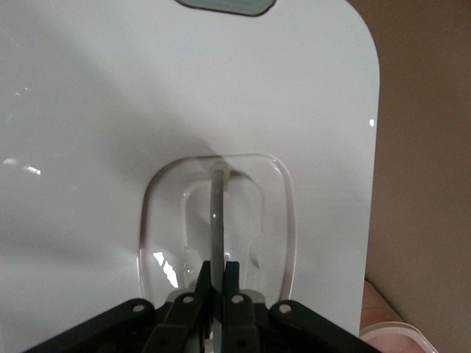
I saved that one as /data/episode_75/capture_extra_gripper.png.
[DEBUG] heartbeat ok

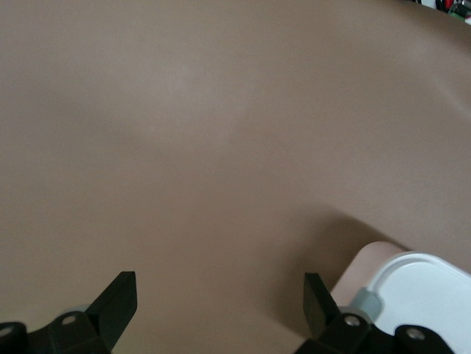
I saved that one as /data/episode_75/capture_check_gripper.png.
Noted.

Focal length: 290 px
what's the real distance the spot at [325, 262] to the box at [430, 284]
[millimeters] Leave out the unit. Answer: 190
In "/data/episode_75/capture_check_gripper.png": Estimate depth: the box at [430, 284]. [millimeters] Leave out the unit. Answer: 390
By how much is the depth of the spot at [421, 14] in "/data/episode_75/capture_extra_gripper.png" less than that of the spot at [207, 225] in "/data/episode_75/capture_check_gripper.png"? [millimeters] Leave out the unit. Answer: 180
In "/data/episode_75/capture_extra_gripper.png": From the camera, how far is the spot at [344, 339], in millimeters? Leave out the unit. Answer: 92
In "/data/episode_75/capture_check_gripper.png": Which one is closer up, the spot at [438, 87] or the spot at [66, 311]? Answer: spot at [438, 87]
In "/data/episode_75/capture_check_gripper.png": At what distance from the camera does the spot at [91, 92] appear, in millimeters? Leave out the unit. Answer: 553
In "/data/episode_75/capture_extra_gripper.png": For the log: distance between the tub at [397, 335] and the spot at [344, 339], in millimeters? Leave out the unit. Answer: 365
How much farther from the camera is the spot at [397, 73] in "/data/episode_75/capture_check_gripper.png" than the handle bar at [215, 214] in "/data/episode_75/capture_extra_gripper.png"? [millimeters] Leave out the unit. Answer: 361
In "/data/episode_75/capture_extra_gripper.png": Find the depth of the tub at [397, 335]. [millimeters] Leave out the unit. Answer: 373
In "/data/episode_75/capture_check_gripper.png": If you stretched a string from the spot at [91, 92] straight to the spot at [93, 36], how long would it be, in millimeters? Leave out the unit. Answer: 105
